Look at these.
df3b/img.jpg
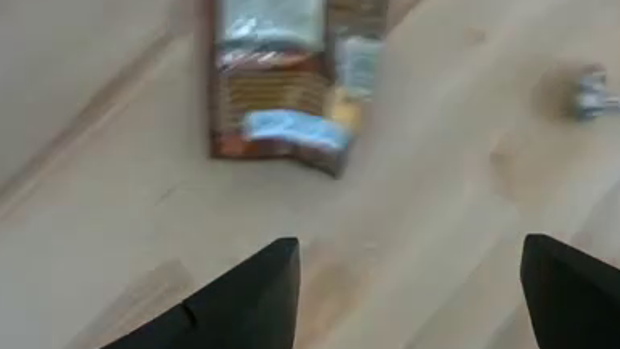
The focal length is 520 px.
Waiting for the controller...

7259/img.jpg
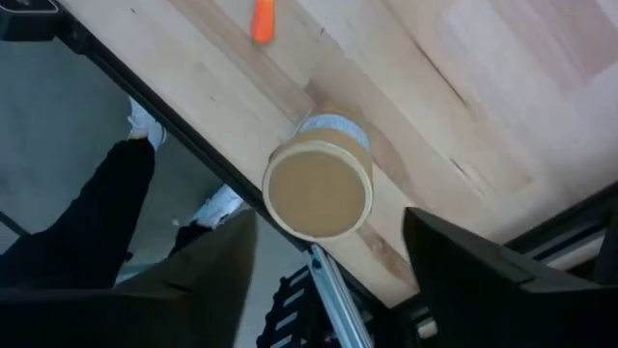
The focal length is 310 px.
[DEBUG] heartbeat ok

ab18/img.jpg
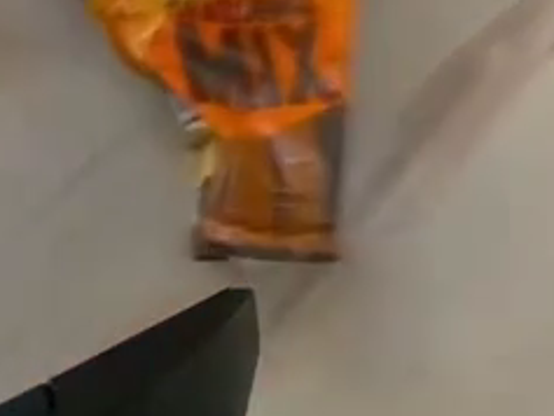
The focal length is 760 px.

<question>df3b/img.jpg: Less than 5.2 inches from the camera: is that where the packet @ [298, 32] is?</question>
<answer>no</answer>
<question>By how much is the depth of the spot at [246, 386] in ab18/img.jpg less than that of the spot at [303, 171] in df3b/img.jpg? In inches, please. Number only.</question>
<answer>4.7</answer>
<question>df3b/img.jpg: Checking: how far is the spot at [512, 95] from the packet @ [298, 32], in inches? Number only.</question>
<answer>5.2</answer>
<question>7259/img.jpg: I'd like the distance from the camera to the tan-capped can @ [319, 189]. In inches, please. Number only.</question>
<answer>6.5</answer>
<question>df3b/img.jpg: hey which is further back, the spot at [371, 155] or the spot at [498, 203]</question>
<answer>spot at [498, 203]</answer>
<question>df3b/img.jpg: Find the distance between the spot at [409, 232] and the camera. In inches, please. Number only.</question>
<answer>10.1</answer>
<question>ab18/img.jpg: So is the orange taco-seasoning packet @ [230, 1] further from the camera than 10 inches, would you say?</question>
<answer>no</answer>
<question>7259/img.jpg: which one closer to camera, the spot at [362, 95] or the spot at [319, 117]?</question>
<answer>spot at [319, 117]</answer>
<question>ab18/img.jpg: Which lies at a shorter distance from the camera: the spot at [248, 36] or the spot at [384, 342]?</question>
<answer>spot at [248, 36]</answer>
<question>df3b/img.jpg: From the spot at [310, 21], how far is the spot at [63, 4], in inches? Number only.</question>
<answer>3.3</answer>
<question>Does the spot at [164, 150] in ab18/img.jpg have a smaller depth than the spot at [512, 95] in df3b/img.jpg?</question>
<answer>yes</answer>
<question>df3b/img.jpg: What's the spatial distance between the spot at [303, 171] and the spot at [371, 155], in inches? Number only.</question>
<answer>1.3</answer>
